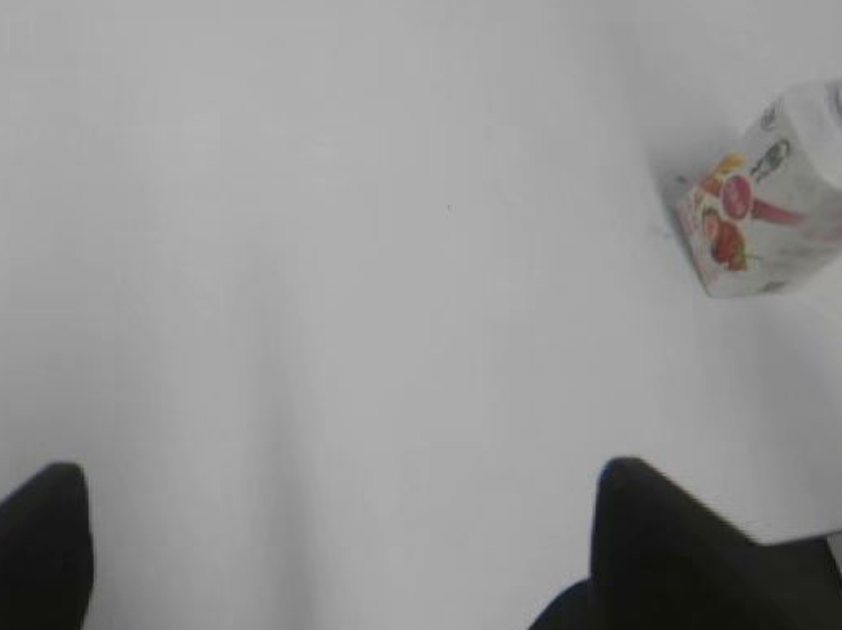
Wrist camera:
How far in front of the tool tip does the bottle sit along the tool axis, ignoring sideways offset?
around 8.5 inches
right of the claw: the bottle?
yes
